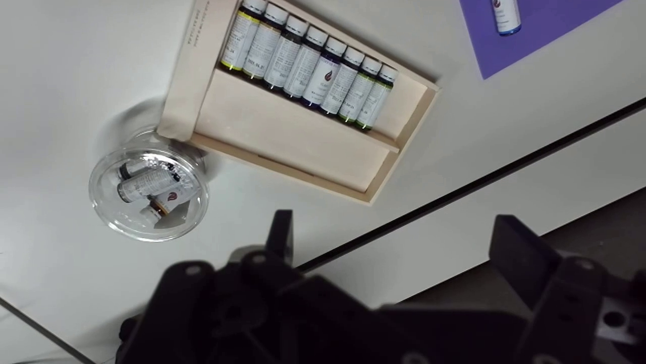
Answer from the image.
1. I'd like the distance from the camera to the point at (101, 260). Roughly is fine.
about 51 centimeters
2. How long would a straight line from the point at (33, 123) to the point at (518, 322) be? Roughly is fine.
about 50 centimeters
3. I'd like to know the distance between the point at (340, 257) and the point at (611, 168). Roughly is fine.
about 45 centimeters
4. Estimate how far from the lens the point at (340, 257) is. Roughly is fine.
about 58 centimeters
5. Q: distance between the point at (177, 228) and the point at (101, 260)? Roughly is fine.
about 15 centimeters
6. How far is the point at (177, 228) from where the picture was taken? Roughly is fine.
about 45 centimeters
